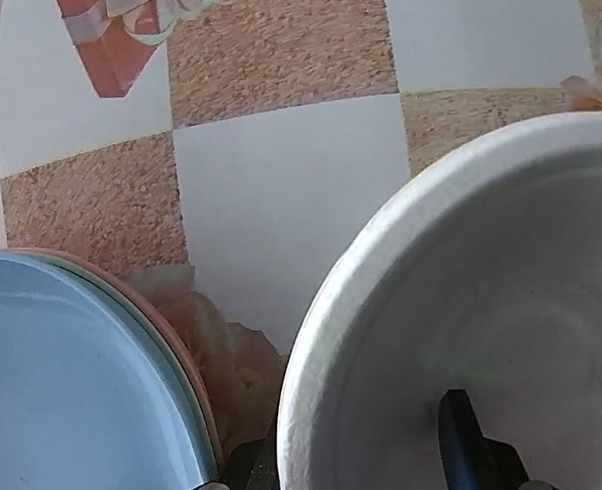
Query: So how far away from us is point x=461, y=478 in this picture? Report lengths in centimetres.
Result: Estimated at 8.0 cm.
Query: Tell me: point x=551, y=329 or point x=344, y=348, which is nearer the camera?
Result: Point x=344, y=348 is in front.
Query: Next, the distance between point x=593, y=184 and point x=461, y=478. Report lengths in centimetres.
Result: Close to 7.0 cm.
